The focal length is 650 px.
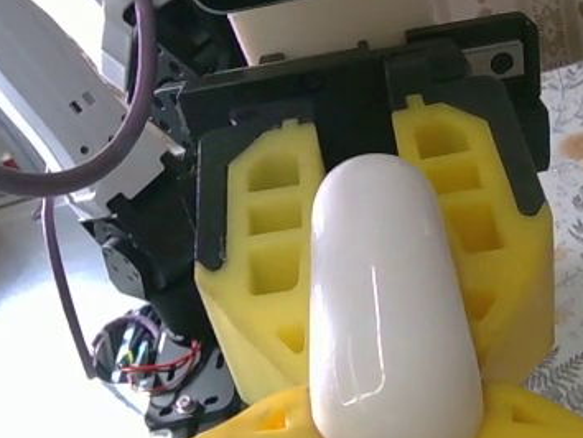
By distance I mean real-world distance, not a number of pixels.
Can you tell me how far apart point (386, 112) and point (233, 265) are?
0.197 ft

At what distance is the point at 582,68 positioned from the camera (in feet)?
2.075

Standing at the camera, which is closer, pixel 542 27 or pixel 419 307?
pixel 419 307

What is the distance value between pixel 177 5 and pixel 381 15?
0.151 meters

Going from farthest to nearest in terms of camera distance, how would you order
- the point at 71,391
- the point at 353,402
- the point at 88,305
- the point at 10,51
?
the point at 88,305
the point at 71,391
the point at 10,51
the point at 353,402

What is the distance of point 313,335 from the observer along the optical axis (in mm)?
87

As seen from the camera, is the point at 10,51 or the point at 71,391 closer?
the point at 10,51

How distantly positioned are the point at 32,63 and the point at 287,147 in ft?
1.000

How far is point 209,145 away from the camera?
14.4 centimetres

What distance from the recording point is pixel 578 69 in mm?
632

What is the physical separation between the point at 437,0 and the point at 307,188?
636 millimetres

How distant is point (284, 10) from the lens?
0.161 metres

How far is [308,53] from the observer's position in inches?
6.72

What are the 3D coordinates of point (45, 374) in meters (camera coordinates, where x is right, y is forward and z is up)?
(-0.206, 0.590, -0.131)

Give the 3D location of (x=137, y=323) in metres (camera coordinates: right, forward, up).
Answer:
(-0.131, 0.591, -0.090)

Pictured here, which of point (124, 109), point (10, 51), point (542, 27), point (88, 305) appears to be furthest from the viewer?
point (542, 27)

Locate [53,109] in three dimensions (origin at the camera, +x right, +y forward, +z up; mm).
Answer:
(-139, 402, 66)

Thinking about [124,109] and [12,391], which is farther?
[12,391]

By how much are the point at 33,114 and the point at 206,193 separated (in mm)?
299

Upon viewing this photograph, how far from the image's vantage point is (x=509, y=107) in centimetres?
13.1

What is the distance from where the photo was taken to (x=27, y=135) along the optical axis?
1.347 feet

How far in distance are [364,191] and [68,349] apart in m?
0.559

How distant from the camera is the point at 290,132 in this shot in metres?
0.140
